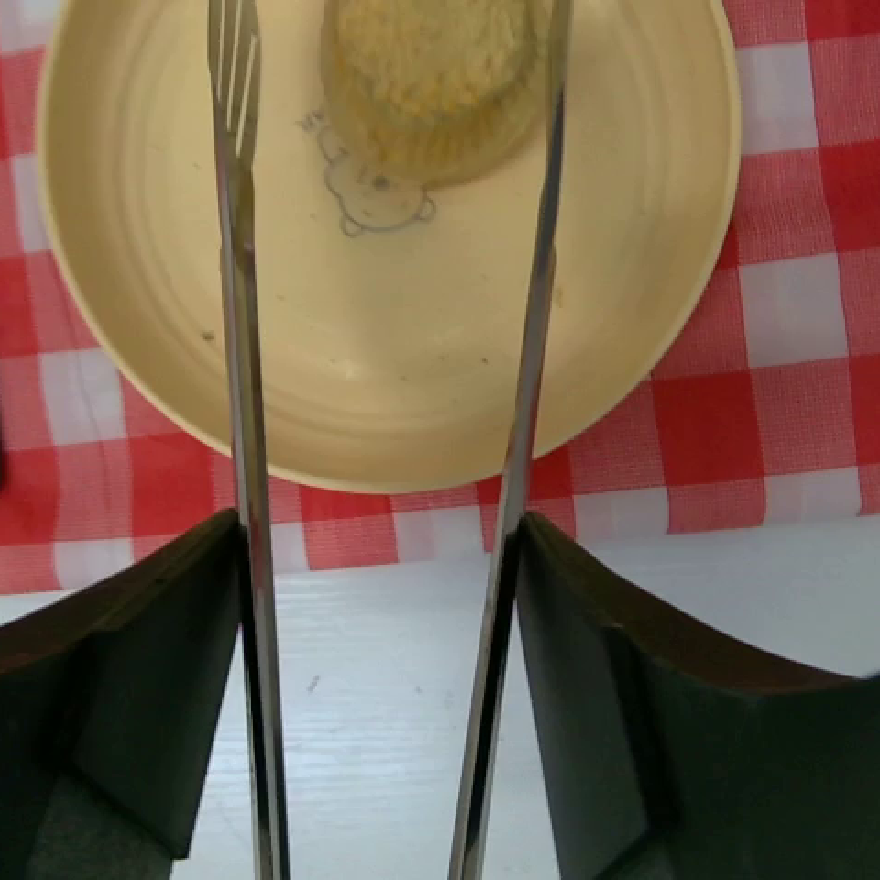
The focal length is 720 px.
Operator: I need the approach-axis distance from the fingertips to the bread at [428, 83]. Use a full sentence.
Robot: Only counting the approach direction, the bread at [428, 83] is forward of the fingertip plane by 10.8 centimeters.
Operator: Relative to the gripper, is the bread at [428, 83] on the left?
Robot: no
